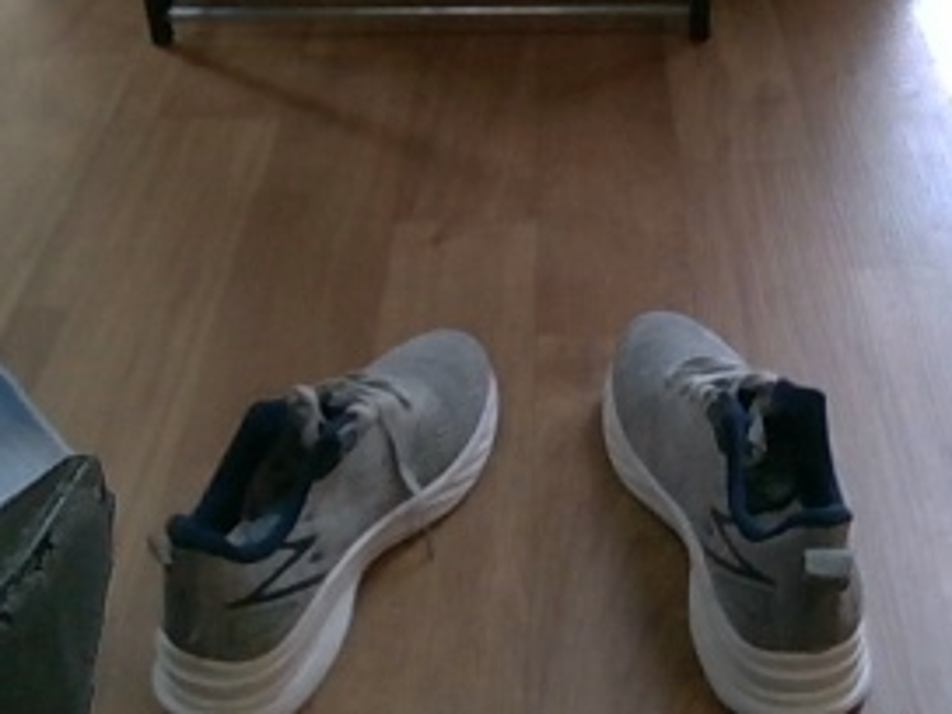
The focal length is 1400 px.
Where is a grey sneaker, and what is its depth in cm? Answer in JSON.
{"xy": [341, 467], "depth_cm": 72.5}
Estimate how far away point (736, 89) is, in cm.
119.9
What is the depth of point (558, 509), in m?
0.795
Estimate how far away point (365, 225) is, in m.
1.023
